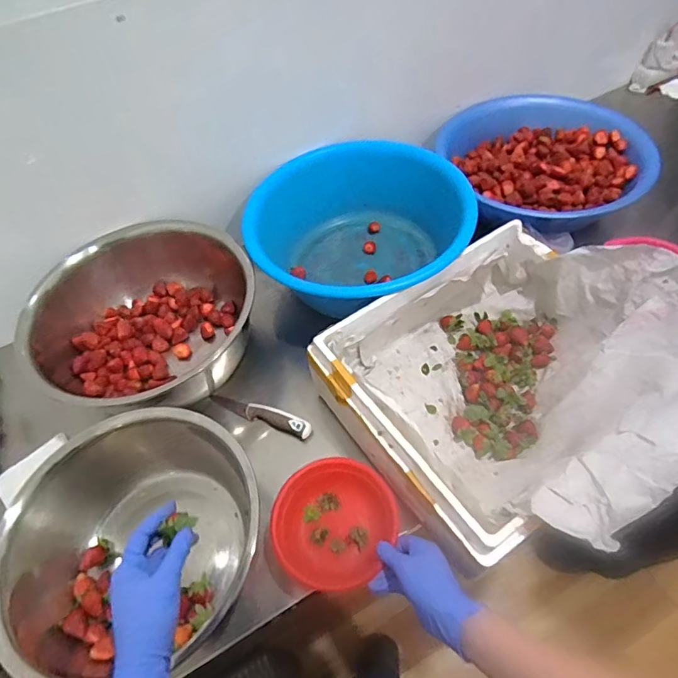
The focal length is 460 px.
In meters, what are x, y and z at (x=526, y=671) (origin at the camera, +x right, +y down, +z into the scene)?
(0.166, 0.295, 0.405)

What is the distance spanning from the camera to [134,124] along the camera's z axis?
1194mm

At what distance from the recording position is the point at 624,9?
109.6 centimetres

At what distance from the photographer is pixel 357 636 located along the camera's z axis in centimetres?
112.8

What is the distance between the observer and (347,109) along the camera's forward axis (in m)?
1.360

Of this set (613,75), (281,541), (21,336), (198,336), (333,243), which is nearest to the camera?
(281,541)

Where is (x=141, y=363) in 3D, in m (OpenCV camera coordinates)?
(-0.335, 0.041, 0.776)

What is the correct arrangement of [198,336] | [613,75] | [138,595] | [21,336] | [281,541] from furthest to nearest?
[613,75], [198,336], [21,336], [281,541], [138,595]

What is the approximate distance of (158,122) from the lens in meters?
1.218

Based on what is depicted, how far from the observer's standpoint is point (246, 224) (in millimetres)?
784

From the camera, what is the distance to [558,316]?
747 mm

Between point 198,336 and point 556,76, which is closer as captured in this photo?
point 198,336

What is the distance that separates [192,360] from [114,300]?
0.695 ft

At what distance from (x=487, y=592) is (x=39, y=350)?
1.129 meters

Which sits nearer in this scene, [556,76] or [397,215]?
[397,215]

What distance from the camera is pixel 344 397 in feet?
2.015

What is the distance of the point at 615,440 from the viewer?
20.64 inches

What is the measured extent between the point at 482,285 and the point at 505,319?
9.0 cm

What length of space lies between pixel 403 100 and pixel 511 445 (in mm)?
1115

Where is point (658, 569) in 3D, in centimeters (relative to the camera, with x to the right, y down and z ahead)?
(82.4, 59.4, 117.8)

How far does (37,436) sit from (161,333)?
0.299 m

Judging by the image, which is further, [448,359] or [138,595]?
[448,359]

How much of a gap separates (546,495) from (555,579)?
2.706 ft
